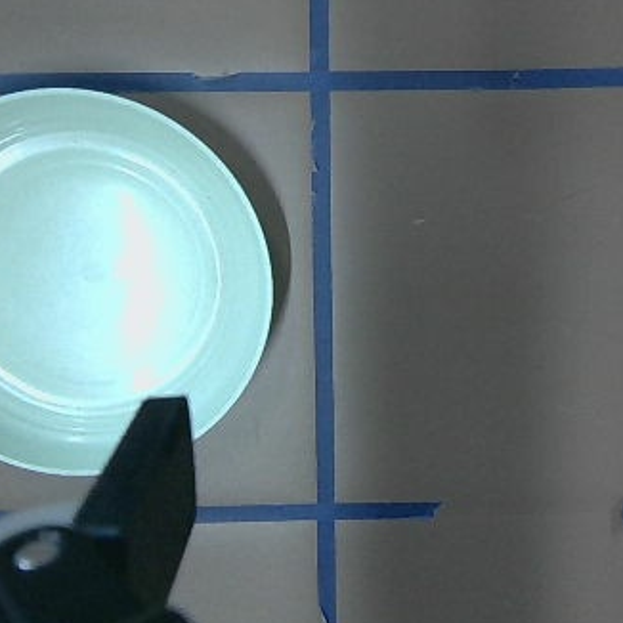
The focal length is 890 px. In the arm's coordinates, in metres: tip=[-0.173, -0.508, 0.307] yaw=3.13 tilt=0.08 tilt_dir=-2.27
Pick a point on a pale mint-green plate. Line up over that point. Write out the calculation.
Pale mint-green plate: pixel (69, 268)
Where the gripper would land: (399, 192)
Error right in the picture ≈ -0.173 m
Error up in the picture ≈ -0.036 m
Picture right, in the arm's axes = (cos(yaw), sin(yaw)) = (cos(3.13), sin(3.13)) = (-1.000, 0.012)
Picture up, in the arm's axes = (-sin(yaw), cos(yaw)) = (-0.012, -1.000)
Move = error right · picture right + error up · picture up = -0.173 · (-1.000, 0.012) + (-0.036) · (-0.012, -1.000) = (0.173, 0.034) m
New position = tip + move = (-0.173, -0.508) + (0.173, 0.034) = (0.000, -0.474) m
Length of the move = √(0.173² + 0.034²) = 0.176 m
Lined up before the move (within 0.02 m)? 0.176 ≥ 0.02, so no
